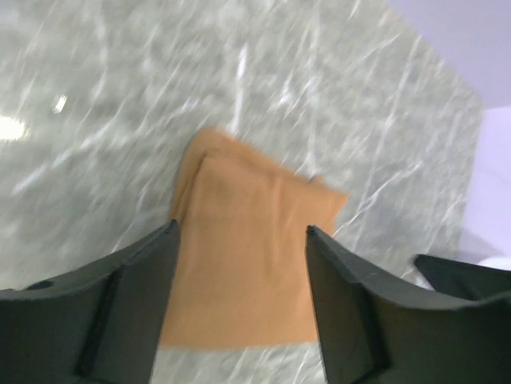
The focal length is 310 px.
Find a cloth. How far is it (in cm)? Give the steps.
Location: (243, 211)
Edges: (228, 347), (268, 159)
Apparent size = √((268 - 228)² + (347 - 159)²) = 192 px
Actual size ≈ 19.0 cm
Depth = focal length · actual size / apparent size = 310 · 19.0 / 192 = 30.7 cm
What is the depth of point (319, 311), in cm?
11.9
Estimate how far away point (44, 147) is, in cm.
21.3
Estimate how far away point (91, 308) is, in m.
0.072
